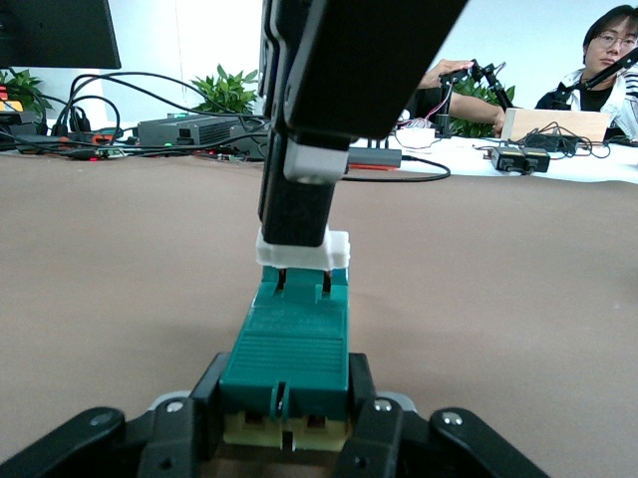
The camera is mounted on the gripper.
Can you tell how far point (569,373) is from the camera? 7.2 inches
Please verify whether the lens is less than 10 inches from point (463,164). no
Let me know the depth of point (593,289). 10.4 inches
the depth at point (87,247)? 11.9 inches
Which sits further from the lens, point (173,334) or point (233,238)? point (233,238)
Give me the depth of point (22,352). 7.3 inches
